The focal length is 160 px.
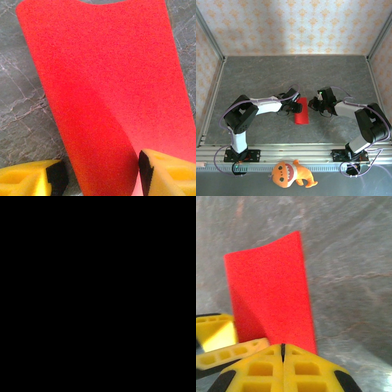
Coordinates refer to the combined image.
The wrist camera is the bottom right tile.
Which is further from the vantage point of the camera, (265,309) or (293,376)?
(265,309)

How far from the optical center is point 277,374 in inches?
2.44

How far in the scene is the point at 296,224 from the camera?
11.7 centimetres

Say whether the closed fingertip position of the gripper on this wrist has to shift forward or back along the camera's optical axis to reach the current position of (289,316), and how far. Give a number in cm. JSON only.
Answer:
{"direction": "forward", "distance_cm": 3.9}

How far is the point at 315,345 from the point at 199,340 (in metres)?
0.122

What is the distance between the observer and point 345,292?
0.101 meters

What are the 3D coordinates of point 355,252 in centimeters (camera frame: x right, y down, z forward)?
(3.5, -2.4, 9.3)

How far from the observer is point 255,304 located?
0.503 ft

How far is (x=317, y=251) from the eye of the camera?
109mm

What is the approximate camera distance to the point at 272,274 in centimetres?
13.8

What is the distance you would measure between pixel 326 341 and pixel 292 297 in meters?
0.041

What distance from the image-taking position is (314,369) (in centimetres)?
7.3

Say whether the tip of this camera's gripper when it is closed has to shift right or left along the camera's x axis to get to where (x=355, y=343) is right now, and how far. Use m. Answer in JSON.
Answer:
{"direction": "right", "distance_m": 0.043}

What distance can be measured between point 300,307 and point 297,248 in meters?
0.045

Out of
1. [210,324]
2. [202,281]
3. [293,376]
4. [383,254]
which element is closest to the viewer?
[293,376]

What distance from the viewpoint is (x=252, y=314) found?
156 millimetres

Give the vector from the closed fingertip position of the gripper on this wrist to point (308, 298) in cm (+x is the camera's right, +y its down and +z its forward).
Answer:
(1.6, -3.1, 2.6)

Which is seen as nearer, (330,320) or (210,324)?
(330,320)

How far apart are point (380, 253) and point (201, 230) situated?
24.9cm

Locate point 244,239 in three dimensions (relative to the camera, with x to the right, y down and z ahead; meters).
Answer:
(-0.052, -0.057, 0.163)

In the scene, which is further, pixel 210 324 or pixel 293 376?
pixel 210 324

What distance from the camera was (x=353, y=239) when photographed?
93mm

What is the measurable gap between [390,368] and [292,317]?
0.070 metres

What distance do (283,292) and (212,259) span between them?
148mm

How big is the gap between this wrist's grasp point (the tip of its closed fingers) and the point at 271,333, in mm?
55

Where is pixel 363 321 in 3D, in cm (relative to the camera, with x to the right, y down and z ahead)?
(4.1, 1.6, 9.6)

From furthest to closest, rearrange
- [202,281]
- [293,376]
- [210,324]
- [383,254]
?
1. [202,281]
2. [210,324]
3. [383,254]
4. [293,376]
